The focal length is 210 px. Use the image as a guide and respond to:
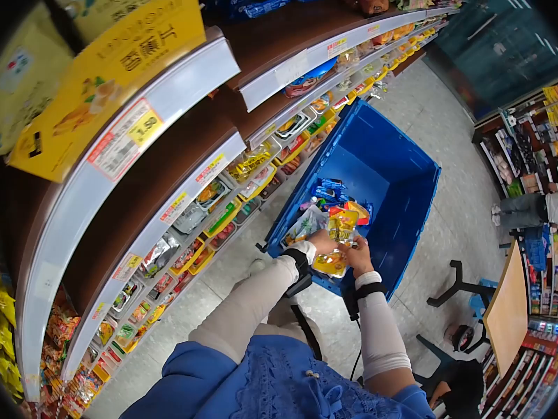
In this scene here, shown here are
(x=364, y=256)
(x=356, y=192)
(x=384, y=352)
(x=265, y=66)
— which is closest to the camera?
(x=265, y=66)

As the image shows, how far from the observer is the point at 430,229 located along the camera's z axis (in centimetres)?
137.3

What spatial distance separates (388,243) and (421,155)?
37.5 centimetres

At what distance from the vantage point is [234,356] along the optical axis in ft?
0.65

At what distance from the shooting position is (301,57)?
267 mm

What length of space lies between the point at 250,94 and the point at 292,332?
0.47 m

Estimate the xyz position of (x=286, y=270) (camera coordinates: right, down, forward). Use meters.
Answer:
(0.012, 0.104, 0.354)

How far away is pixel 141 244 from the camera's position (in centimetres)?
31.0

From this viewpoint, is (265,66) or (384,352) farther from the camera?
(384,352)

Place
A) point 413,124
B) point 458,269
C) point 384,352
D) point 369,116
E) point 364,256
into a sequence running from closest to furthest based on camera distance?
point 384,352, point 364,256, point 369,116, point 458,269, point 413,124

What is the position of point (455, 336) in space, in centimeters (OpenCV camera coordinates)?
(149.6, 106.0, 108.8)

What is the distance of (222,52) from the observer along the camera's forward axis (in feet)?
0.49

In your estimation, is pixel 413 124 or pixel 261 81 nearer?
pixel 261 81

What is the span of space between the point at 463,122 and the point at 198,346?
8.785ft

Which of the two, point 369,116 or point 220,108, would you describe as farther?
point 369,116

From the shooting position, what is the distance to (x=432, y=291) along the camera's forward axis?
1.31m

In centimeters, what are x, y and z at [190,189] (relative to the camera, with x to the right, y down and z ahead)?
(-15.0, -3.4, 33.8)

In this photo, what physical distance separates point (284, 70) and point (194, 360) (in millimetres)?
387

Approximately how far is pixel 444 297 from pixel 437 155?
1.18m

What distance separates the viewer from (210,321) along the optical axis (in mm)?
233

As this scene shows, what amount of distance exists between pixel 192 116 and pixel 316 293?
1189mm

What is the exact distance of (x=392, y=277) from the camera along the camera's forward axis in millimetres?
688

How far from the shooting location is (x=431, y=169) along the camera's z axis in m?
0.65
